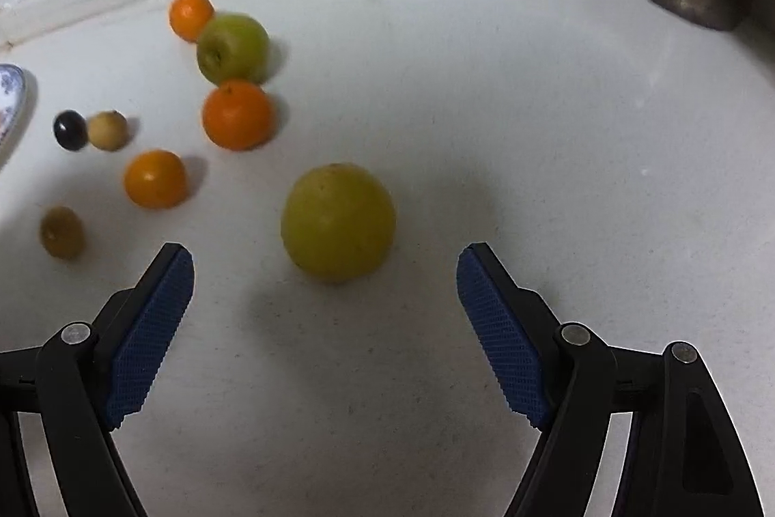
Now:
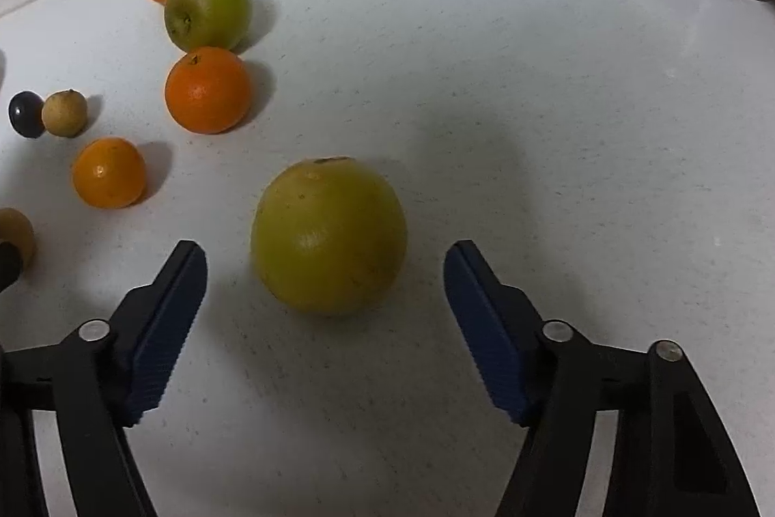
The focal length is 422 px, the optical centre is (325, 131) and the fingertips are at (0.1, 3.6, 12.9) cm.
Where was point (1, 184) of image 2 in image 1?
[44, 189]
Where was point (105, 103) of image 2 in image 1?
[142, 123]
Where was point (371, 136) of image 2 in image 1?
[371, 153]
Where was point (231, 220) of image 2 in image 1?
[258, 217]
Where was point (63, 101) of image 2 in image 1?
[108, 119]
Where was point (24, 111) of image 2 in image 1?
[68, 127]
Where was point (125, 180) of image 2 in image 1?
[171, 185]
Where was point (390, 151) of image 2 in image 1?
[387, 165]
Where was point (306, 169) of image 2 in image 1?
[323, 170]
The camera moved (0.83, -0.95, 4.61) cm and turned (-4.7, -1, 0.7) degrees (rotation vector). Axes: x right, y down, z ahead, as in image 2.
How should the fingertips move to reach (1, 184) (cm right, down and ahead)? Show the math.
Same point in image 1: (44, 189)
Lens distortion: too large to triangulate
Depth by eye ≈ 19.1 cm
Right of the camera ≈ -18.9 cm
Down from the camera ≈ 3.1 cm
From the fingertips = (right, down, depth) − fingertips = (-18.9, 3.1, 19.1) − (0.1, 3.6, 12.9) = (-19.0, -0.5, 6.2) cm
Between the fingers? no
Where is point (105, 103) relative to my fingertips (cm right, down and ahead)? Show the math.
Same point in image 1: (142, 123)
Lens distortion: too large to triangulate
Depth by eye ≈ 22.0 cm
Right of the camera ≈ -12.7 cm
Down from the camera ≈ -1.6 cm
From the fingertips = (right, down, depth) − fingertips = (-12.7, -1.6, 22.0) − (0.1, 3.6, 12.9) = (-12.8, -5.2, 9.1) cm
Between the fingers? no
